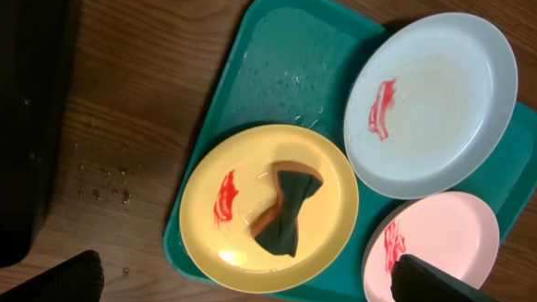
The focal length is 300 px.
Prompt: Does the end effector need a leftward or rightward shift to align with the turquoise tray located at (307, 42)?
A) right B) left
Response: A

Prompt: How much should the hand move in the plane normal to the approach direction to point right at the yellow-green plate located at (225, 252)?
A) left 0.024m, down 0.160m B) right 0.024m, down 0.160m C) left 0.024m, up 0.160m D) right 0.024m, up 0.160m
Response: A

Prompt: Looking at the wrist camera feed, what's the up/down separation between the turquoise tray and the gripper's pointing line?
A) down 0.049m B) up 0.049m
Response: B

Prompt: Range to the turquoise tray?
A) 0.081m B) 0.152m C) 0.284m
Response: C

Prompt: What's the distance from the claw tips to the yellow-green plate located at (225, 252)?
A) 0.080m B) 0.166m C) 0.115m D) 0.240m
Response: D

